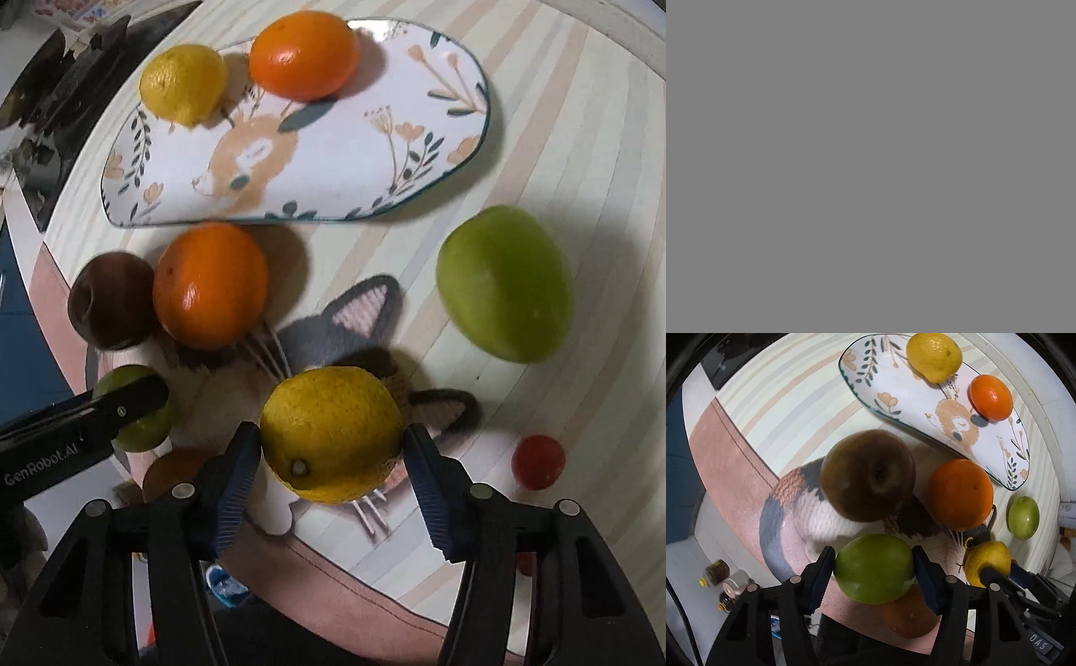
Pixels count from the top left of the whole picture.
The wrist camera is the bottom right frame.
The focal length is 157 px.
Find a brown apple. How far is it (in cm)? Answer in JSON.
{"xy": [868, 475], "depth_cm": 8.1}
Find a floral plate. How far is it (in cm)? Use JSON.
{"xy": [922, 400], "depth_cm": 13.1}
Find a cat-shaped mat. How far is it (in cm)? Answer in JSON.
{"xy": [809, 512], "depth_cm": 13.2}
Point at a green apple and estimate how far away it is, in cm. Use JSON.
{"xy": [873, 569], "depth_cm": 9.3}
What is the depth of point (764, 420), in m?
0.119
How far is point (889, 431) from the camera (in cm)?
13.6
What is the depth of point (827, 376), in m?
0.124
